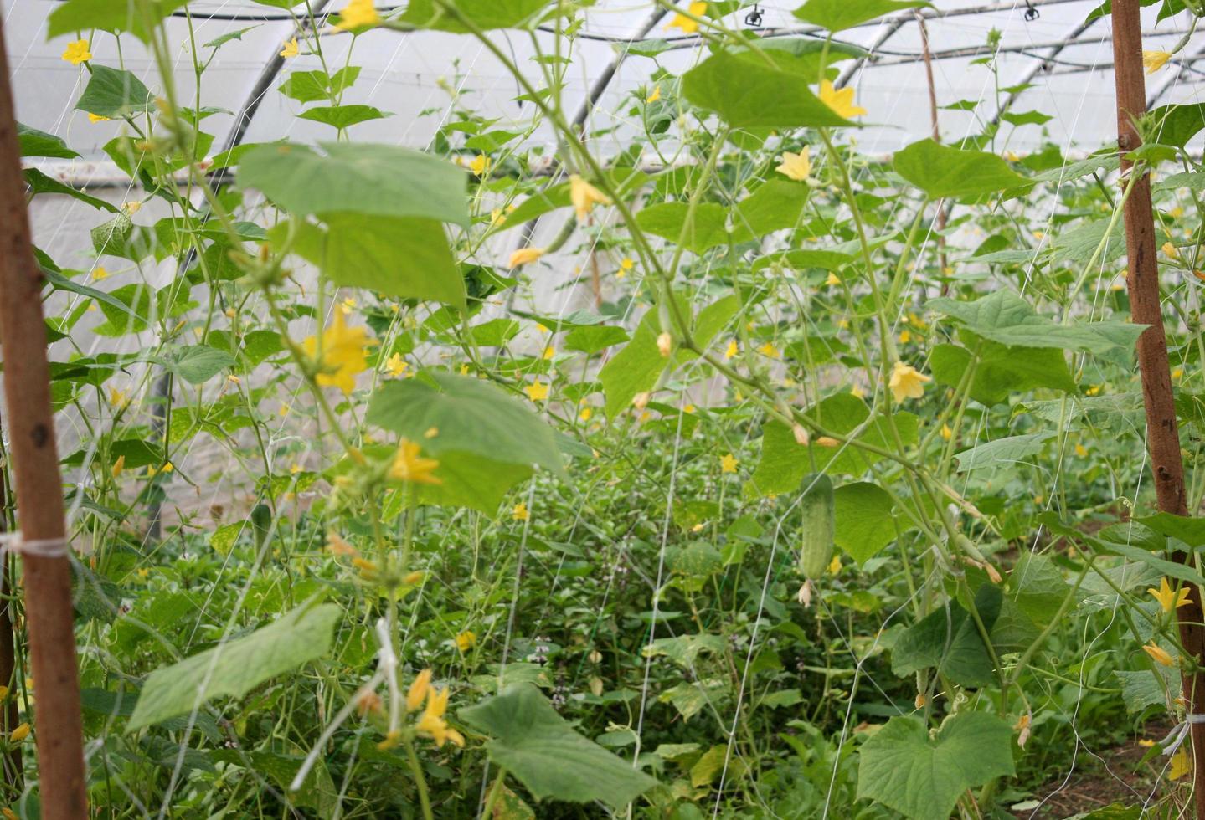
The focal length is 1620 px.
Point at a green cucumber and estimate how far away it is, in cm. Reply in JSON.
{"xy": [816, 525], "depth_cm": 135.7}
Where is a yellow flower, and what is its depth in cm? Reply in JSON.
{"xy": [340, 354], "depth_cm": 107.0}
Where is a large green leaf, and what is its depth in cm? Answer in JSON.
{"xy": [357, 181], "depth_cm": 100.0}
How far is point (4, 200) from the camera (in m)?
1.044
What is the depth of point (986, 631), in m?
1.495
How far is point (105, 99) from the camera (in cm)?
172.9
